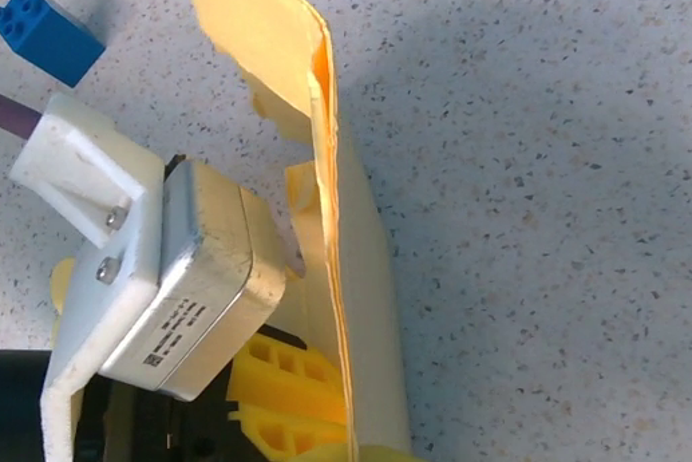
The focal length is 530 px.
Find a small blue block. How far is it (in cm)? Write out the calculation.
Location: (35, 27)
Edges: (25, 59), (64, 11)
Span in the image = √((64 − 25)² + (59 − 11)²) = 62 px
Physical span ≈ 3.4 cm
Distance = focal length × physical span / span in the image = 530 × 3.4 / 62 = 29.1 cm
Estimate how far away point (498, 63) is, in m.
0.22
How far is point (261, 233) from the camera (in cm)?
12.0
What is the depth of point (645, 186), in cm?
19.2
